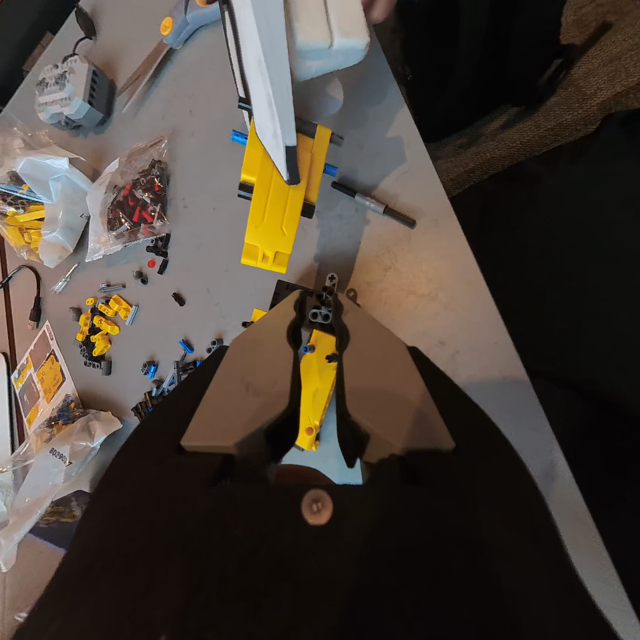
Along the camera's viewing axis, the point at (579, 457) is 10.1 inches out.
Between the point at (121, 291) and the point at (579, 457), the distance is 19.7 inches.
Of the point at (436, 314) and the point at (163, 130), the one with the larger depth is the point at (163, 130).
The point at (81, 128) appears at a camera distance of 13.7 inches.
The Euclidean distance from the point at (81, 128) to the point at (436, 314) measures 19.2 inches.
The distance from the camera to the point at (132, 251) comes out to 11.7 inches.
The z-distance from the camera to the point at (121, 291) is 11.8 inches.
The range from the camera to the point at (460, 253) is 6.6 inches.
